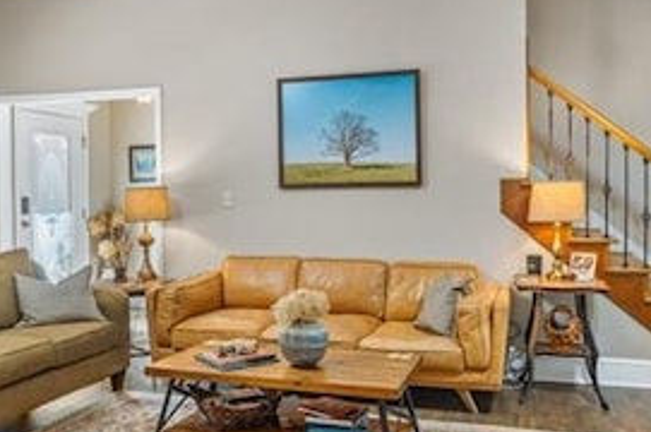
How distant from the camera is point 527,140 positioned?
4.67 metres

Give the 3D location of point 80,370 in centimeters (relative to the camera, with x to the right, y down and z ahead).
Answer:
(-142, 90, 407)

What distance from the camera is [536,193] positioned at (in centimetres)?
418

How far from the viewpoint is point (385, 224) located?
4.93 meters

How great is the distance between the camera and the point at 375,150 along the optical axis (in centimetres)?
491

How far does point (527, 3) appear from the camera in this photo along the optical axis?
5.02 metres

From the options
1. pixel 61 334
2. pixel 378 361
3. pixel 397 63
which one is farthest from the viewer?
pixel 397 63

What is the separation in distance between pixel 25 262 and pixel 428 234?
2.72 m

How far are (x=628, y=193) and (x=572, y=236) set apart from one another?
0.78 m

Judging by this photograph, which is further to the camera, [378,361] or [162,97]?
[162,97]

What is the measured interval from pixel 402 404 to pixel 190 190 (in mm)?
2491

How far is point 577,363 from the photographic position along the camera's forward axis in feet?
15.1

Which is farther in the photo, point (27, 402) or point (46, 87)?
point (46, 87)

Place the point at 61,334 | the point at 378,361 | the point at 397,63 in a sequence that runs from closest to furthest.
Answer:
the point at 378,361
the point at 61,334
the point at 397,63

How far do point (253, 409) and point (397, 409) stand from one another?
36.7 inches

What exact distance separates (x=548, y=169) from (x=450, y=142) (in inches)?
36.4

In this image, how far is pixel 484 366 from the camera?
3.90 metres

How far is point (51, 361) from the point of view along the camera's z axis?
3.84 m

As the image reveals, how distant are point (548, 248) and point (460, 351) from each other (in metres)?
1.12

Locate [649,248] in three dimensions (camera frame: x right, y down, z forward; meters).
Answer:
(2.47, 0.25, 5.19)

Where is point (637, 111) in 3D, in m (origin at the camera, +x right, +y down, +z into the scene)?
(2.39, -0.80, 5.22)

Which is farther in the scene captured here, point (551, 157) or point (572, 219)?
point (551, 157)

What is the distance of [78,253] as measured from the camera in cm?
738
